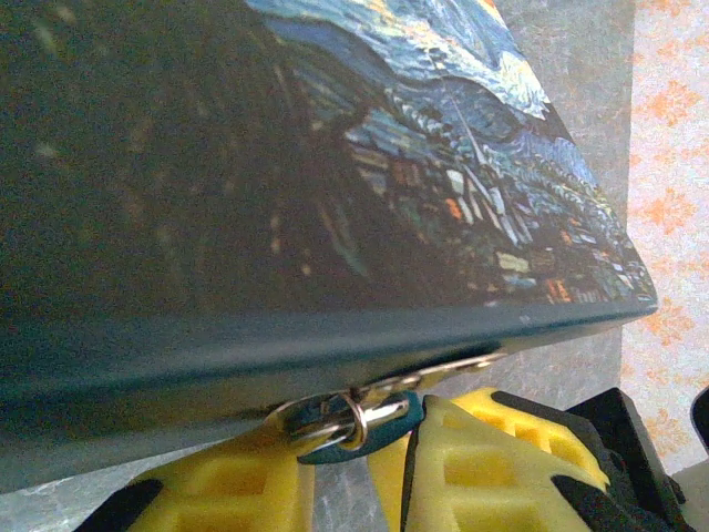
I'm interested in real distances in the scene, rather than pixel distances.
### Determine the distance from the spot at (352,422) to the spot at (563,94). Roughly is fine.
Best guess: 16 inches.

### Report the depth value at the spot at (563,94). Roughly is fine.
The spot at (563,94) sits about 15 inches away.

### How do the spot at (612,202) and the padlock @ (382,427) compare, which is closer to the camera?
I'd say the padlock @ (382,427).

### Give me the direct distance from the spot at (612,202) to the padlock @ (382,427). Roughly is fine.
~20 inches

